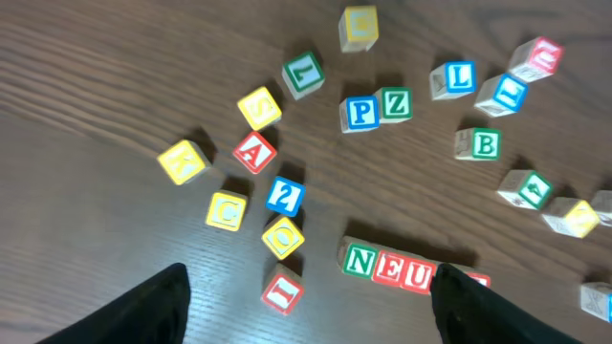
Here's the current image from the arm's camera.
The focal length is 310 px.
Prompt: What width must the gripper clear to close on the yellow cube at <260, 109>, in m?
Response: 0.030

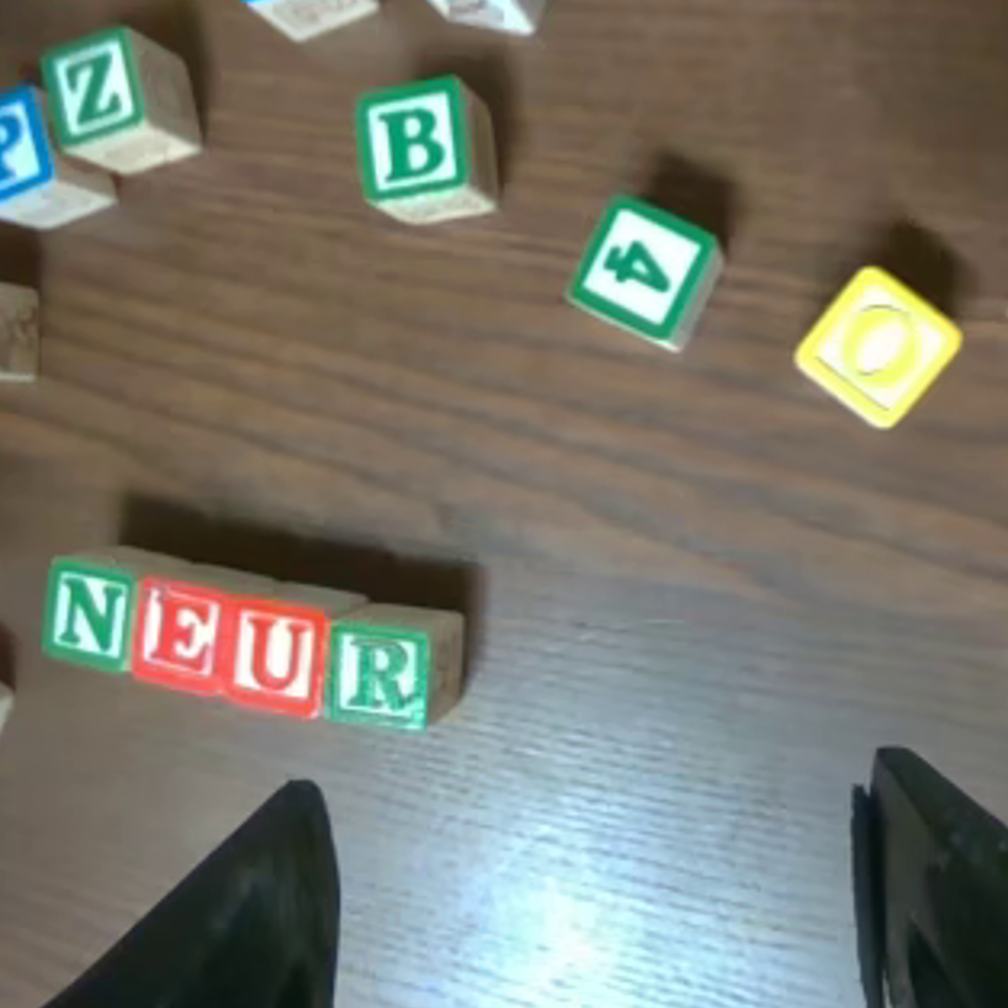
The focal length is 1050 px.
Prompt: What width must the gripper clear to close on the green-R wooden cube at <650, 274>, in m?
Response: 0.032

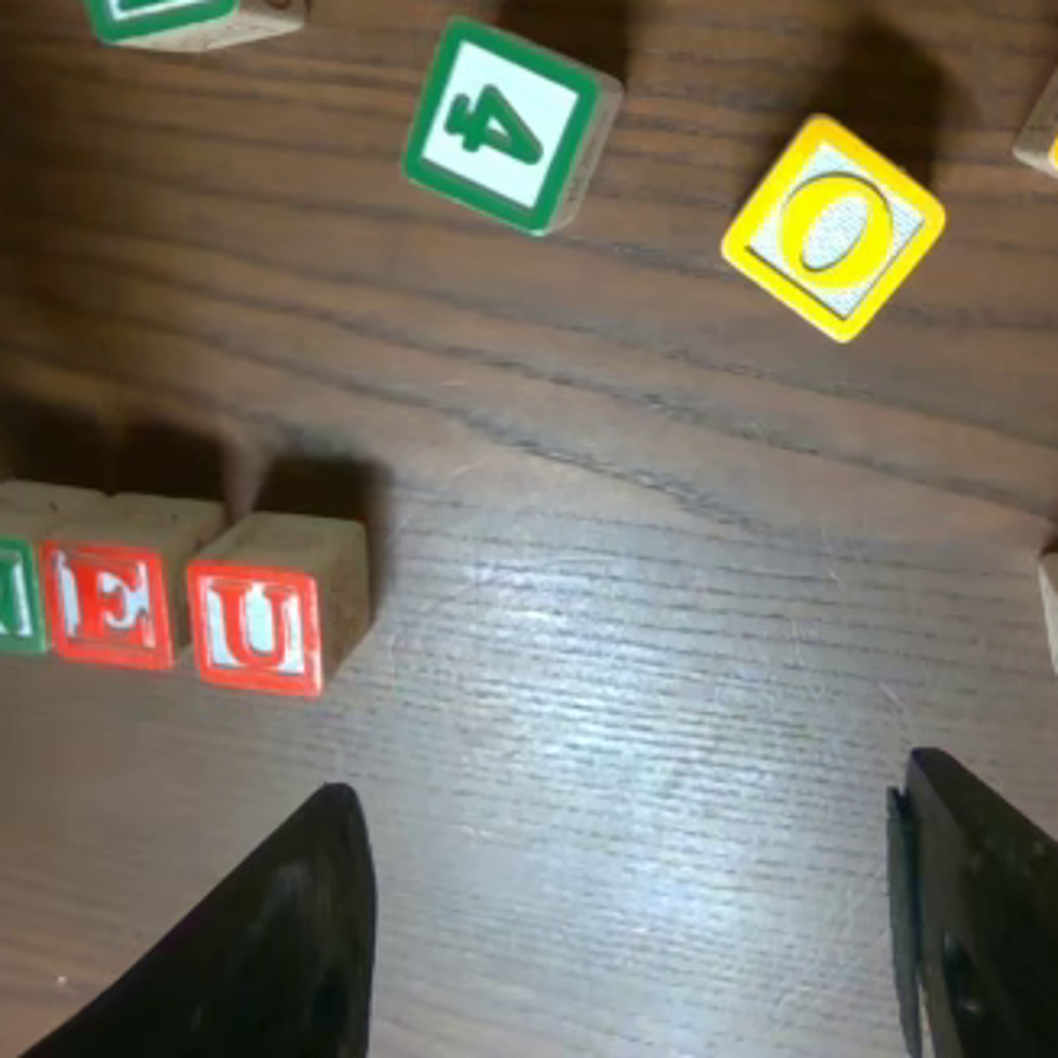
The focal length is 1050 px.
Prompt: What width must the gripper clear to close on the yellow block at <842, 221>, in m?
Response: 0.029

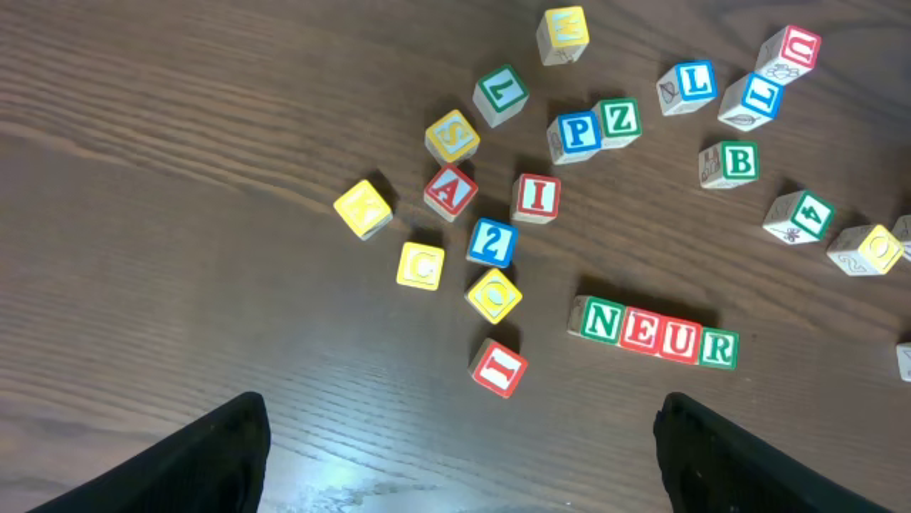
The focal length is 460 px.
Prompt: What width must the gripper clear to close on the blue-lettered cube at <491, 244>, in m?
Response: 0.031

